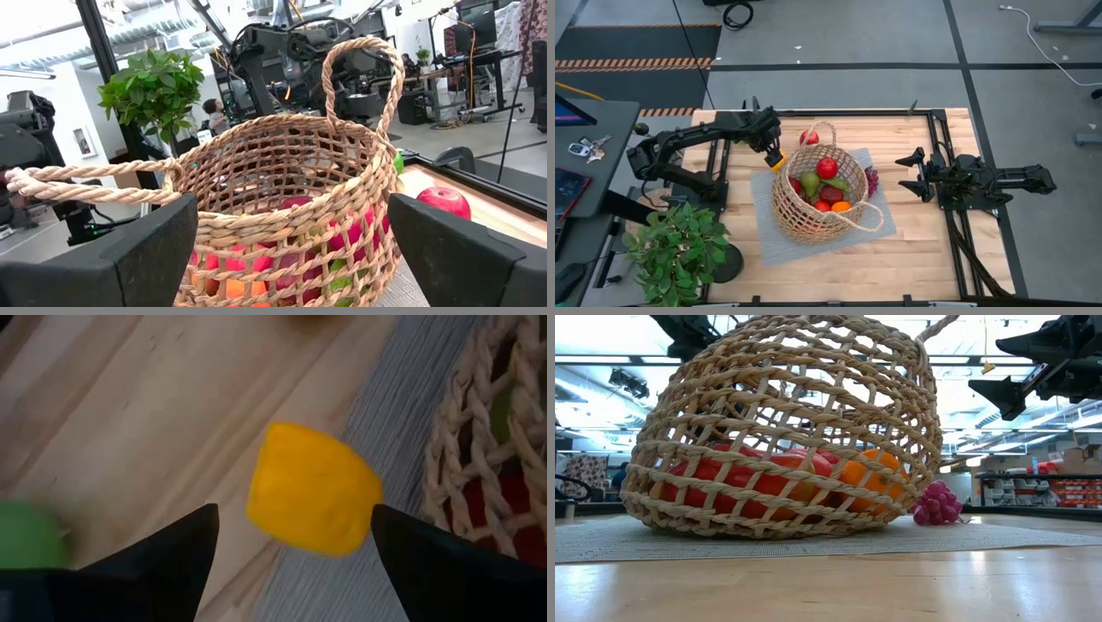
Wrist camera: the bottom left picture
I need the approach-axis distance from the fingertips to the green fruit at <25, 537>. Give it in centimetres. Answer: 4.7 cm
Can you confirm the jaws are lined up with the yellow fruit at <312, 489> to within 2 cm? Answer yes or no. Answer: yes
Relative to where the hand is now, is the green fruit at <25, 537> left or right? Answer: left
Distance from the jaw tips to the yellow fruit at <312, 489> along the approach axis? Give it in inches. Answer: 0.5 in
